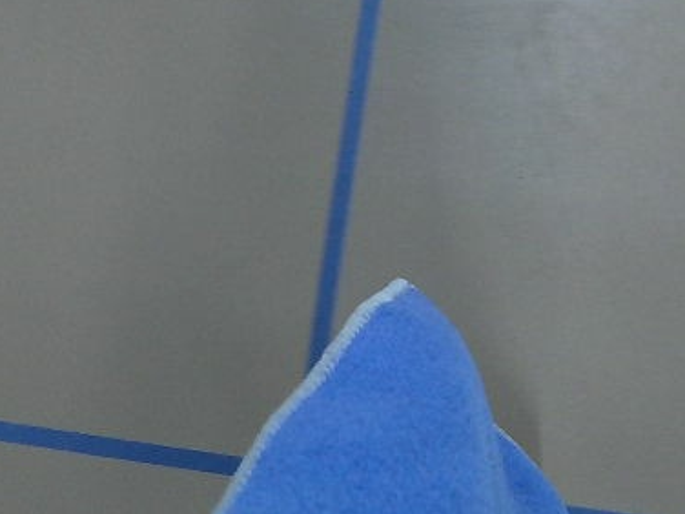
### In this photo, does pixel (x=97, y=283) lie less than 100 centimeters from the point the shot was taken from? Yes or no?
yes

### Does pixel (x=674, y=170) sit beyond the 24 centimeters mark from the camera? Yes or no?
yes

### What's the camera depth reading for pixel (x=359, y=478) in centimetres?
approximately 22 centimeters

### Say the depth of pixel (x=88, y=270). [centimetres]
approximately 46 centimeters

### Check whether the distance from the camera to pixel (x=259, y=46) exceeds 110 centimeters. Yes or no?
no

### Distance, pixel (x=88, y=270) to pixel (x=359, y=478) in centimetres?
approximately 28 centimeters

